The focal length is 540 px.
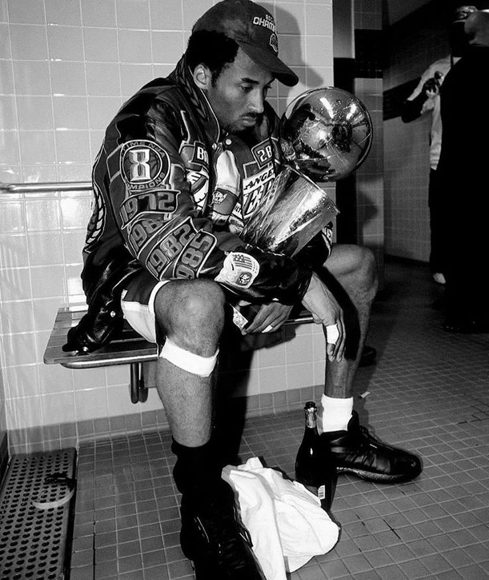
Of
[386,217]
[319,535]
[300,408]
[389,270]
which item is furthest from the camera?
[386,217]

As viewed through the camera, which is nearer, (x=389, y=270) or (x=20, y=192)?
(x=20, y=192)

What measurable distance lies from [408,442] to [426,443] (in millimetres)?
60

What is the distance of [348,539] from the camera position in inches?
54.5

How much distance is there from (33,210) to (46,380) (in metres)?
0.63

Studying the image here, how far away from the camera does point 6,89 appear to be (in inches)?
71.6

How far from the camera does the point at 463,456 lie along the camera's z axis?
1.78 metres

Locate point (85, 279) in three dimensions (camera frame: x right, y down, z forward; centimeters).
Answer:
(-47, -3, 157)

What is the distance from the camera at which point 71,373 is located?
202 cm

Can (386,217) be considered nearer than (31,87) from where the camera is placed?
No

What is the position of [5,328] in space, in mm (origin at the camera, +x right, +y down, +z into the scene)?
(-864, 141, 1937)

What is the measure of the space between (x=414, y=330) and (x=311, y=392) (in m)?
1.30

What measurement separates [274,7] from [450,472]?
1.78m

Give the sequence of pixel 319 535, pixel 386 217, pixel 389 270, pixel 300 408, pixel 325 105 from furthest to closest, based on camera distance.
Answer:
pixel 386 217 → pixel 389 270 → pixel 300 408 → pixel 325 105 → pixel 319 535

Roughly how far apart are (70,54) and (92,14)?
0.53 feet

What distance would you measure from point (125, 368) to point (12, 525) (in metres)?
0.68

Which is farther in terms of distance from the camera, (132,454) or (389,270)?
(389,270)

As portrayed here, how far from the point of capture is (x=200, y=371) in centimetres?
121

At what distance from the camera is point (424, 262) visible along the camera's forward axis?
20.4 ft

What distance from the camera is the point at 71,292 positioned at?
6.49 feet

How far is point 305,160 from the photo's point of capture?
1632 millimetres

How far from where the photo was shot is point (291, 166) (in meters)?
1.70

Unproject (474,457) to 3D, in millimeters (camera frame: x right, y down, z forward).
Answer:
(759, 553, 1766)
